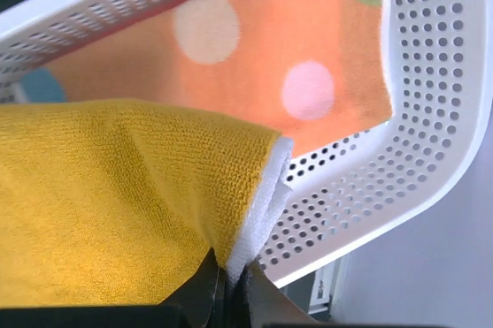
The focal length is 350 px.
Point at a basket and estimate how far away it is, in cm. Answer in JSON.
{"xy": [361, 186], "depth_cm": 33.0}
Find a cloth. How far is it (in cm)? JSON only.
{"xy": [290, 64], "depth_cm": 25.0}
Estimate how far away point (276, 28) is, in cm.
23.6
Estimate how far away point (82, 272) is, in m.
0.168
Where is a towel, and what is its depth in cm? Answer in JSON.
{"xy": [97, 202], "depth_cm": 15.6}
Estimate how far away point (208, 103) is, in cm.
24.6
